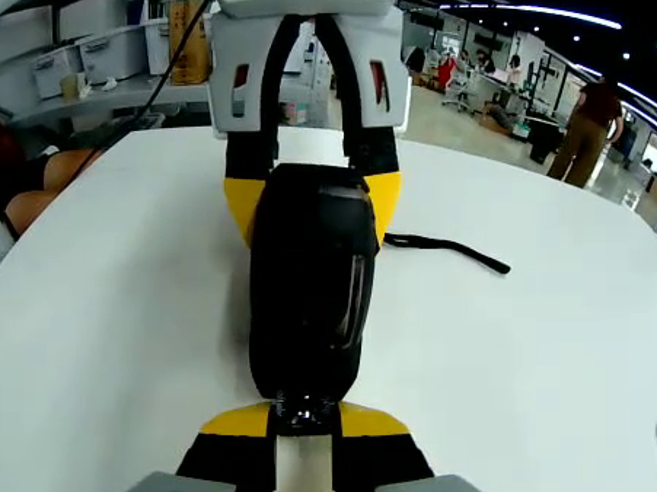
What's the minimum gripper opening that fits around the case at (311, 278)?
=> 0.042 m
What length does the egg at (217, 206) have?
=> I don't see any egg in this image.
